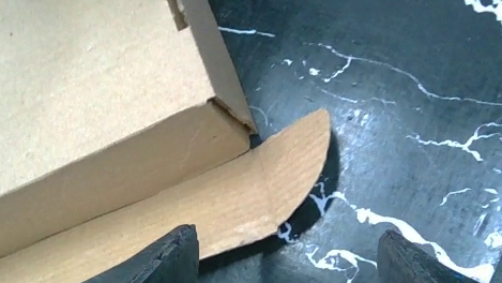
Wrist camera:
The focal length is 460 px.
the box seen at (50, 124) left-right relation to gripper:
Left
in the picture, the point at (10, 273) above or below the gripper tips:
Below
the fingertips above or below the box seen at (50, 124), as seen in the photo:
Below
